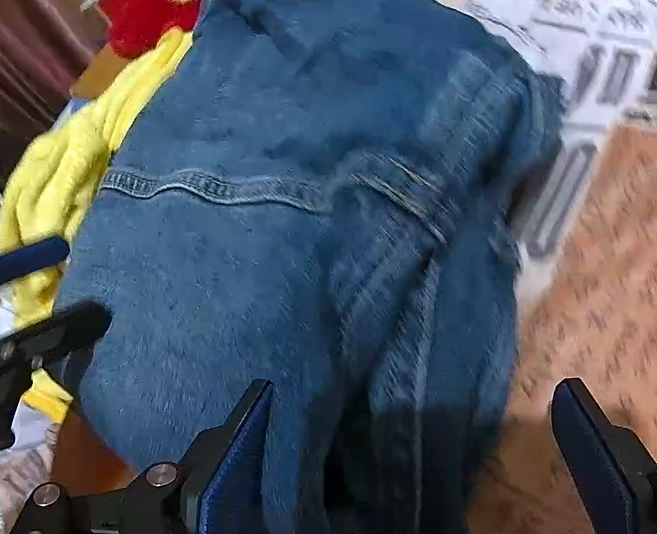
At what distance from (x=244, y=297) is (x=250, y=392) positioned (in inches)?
1.39

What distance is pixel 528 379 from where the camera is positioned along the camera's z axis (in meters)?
0.136

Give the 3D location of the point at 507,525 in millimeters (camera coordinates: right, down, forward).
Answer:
(53, 83, 114)

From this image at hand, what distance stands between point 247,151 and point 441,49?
0.288 ft

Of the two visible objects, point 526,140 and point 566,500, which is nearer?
point 566,500

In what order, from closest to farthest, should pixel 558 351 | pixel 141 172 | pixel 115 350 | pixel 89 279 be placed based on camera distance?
1. pixel 558 351
2. pixel 115 350
3. pixel 89 279
4. pixel 141 172

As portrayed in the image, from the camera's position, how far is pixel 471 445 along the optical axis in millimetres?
125

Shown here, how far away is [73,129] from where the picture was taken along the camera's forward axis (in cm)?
29.8

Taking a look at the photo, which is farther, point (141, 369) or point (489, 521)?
point (141, 369)

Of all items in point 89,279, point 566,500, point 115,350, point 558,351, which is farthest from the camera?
point 89,279

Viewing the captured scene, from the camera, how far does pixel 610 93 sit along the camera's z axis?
0.169 metres

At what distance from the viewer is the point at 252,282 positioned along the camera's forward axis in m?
0.137

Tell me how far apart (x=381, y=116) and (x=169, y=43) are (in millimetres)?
337

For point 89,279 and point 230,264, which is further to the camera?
point 89,279

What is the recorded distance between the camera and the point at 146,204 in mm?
191

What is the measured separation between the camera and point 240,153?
0.180 metres

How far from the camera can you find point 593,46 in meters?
0.179

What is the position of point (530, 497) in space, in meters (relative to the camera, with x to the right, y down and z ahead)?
(0.061, 0.075, 0.116)

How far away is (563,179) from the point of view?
0.530 ft

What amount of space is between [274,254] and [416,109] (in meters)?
0.063

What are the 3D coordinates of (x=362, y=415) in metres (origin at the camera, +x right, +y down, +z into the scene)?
(0.009, 0.044, 0.126)

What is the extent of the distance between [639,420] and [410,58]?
0.471 feet

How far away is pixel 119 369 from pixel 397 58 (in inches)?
5.85
